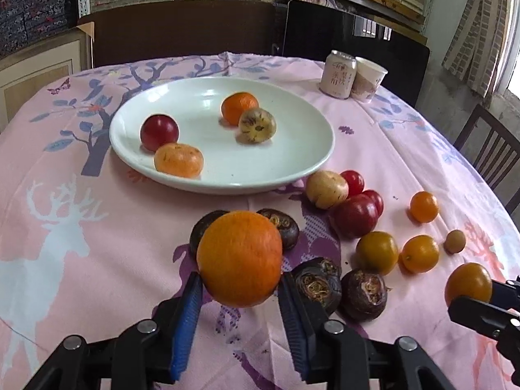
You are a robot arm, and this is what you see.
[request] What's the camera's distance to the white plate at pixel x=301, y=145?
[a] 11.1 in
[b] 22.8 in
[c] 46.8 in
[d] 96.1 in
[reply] [a]
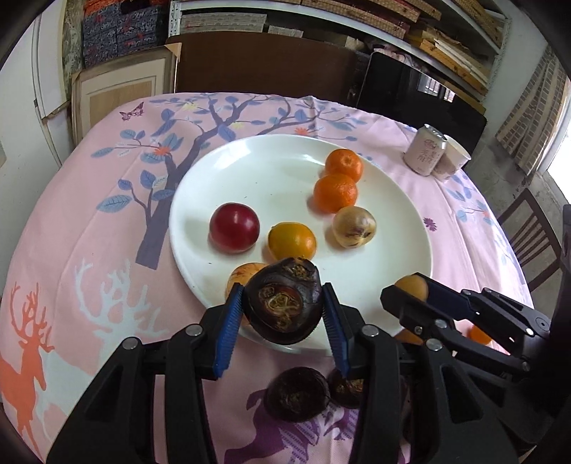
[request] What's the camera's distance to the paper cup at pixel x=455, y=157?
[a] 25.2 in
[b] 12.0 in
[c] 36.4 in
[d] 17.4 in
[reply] [b]
